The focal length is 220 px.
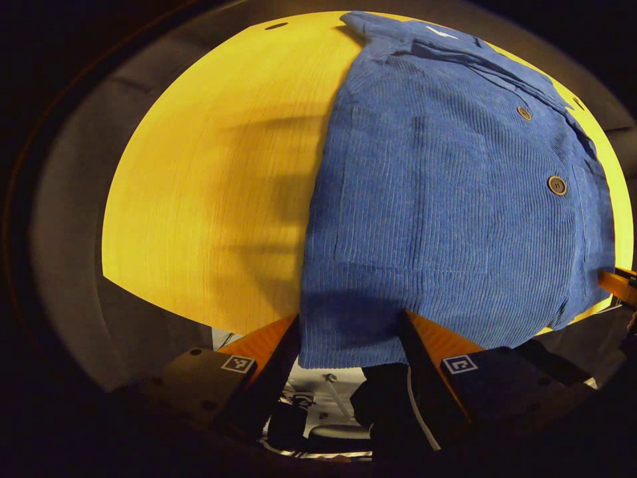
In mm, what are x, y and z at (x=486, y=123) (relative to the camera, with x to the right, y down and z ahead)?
(136, -117, 112)

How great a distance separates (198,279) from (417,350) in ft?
0.585

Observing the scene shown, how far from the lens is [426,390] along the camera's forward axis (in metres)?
0.065

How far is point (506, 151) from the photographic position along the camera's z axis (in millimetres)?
112

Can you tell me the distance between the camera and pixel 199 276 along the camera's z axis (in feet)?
0.535

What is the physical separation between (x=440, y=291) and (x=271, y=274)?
12.0cm

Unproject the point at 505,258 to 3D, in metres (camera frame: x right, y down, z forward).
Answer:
(0.141, 0.016, 0.114)

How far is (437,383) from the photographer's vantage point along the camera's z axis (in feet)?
0.188

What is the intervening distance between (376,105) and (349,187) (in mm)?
84

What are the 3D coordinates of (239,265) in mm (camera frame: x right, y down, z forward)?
(-61, 23, 155)

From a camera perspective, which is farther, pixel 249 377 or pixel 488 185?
pixel 488 185

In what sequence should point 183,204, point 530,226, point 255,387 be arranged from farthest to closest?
point 183,204
point 530,226
point 255,387

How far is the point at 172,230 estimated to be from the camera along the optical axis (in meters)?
0.168

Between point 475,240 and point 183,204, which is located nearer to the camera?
point 475,240

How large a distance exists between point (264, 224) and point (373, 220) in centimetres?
7.7

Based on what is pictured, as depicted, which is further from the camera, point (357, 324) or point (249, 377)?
point (357, 324)

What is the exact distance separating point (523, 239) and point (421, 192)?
101 mm

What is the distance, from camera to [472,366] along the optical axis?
0.053 meters

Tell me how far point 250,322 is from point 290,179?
0.428 feet

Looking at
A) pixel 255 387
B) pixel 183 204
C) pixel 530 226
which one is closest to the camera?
pixel 255 387

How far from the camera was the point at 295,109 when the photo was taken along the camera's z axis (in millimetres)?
144

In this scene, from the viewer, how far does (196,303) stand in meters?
0.166

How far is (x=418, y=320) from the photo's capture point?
110 millimetres
